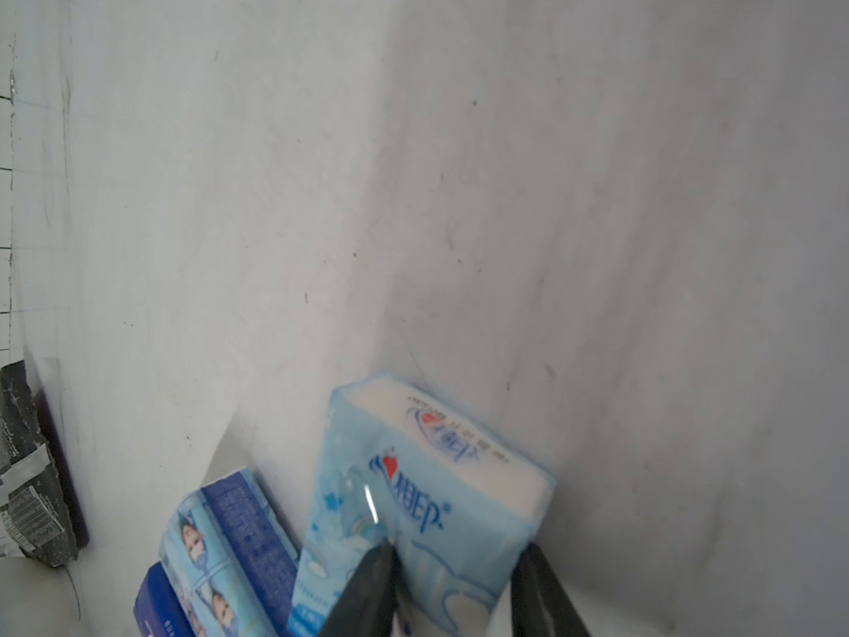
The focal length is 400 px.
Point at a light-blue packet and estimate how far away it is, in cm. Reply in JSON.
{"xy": [418, 479], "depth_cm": 8.3}
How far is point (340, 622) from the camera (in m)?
0.069
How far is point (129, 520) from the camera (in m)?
0.260
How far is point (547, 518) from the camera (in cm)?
9.5
